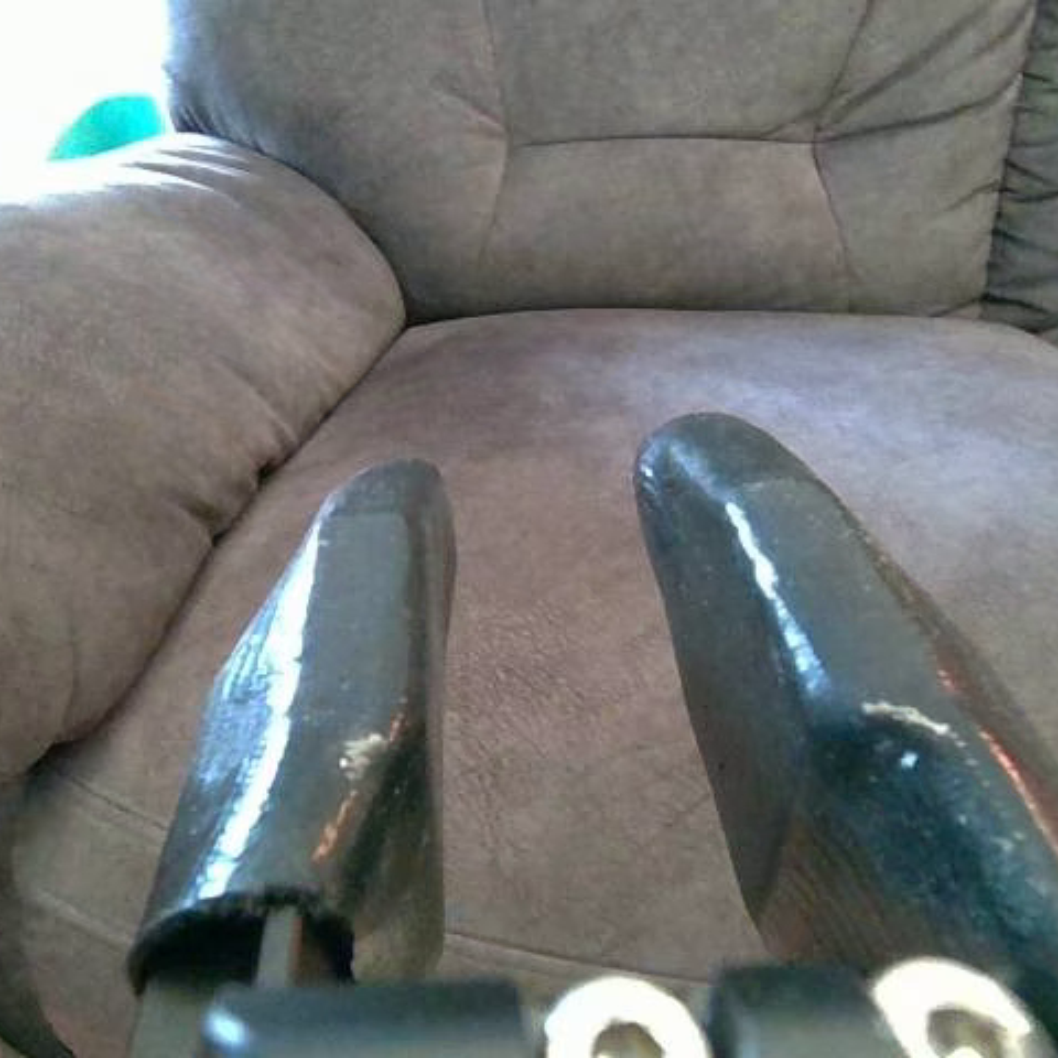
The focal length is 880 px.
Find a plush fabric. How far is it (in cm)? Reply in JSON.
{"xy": [576, 153], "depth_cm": 64.5}
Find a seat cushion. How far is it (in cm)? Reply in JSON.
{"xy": [1001, 463], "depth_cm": 39.3}
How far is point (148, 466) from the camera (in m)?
0.347
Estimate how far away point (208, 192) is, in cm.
56.6
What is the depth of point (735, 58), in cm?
62.6
